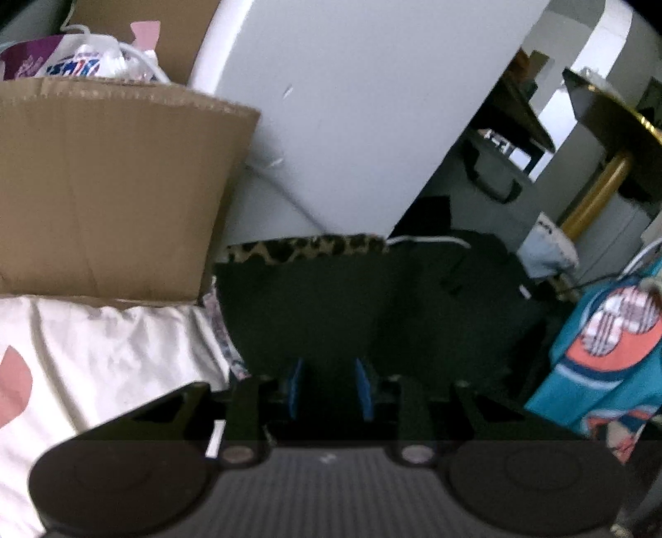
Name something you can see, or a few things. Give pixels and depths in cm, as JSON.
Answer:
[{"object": "pale grey panel", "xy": [355, 107], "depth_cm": 21.4}, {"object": "cream sheet", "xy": [103, 352], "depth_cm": 19.3}, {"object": "cardboard box", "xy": [107, 186], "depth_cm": 15.3}]

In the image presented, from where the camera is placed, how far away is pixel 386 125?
0.772 feet

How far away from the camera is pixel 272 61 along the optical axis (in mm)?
163

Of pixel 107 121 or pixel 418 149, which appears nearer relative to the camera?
pixel 107 121

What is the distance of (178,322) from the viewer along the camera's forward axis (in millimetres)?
243

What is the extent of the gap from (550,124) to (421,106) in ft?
6.39

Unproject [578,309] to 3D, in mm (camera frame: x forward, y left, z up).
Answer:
(256, -273, -17)

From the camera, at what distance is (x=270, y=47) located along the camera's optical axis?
15.4cm

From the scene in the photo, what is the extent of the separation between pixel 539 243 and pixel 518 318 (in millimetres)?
388

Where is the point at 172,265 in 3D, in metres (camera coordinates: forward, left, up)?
(0.236, 0.135, 0.024)

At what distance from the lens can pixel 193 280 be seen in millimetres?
261

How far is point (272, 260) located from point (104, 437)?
0.715 ft

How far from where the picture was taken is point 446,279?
387 millimetres

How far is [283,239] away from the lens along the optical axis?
277 mm

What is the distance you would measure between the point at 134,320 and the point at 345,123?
9.50 inches

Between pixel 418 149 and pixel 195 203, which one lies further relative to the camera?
pixel 418 149

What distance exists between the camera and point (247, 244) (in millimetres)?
265

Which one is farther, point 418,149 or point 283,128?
point 418,149
